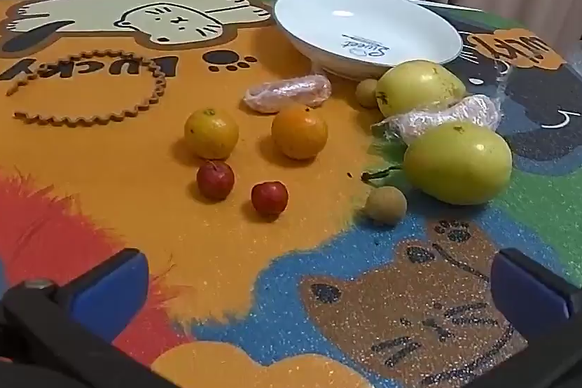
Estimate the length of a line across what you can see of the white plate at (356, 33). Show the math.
Physical span ≈ 19.6 cm
Opposite edges: (280, 26), (462, 42)
Span in the image = sqrt((462 - 280)^2 + (42 - 26)^2) = 183 px
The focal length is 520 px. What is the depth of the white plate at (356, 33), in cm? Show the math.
Distance = focal length * physical span / span in the image = 520 * 19.6 / 183 = 55.7 cm
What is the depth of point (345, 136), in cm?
43.3
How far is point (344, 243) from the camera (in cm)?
33.6
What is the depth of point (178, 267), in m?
0.30
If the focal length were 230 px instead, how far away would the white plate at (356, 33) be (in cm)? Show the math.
Distance = focal length * physical span / span in the image = 230 * 19.6 / 183 = 24.6 cm
